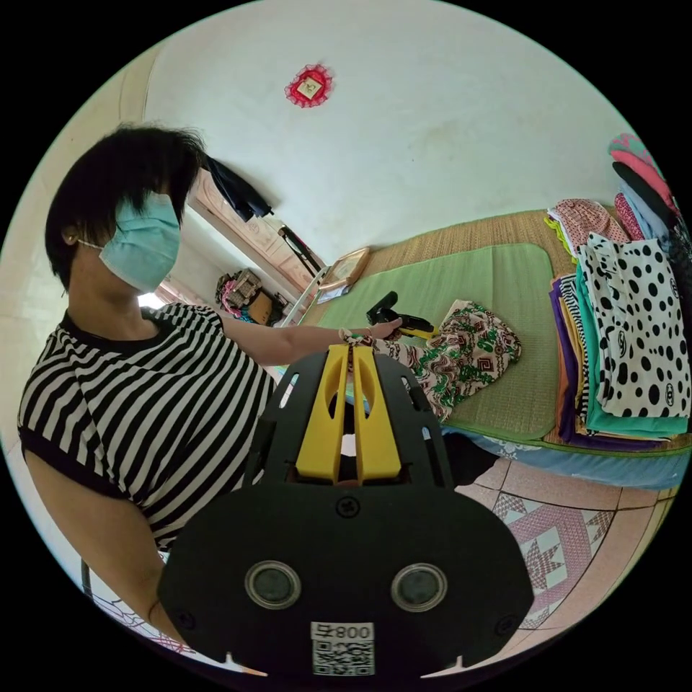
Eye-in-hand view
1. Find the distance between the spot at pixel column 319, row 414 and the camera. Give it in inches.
3.0 inches
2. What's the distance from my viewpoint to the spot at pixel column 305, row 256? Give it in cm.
168.1 centimetres
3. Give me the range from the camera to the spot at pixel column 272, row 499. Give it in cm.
4.5 centimetres
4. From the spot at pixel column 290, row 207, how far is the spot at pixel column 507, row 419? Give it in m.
1.730 metres
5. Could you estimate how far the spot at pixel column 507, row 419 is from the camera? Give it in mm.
359 millimetres
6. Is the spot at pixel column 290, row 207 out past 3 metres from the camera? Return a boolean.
false
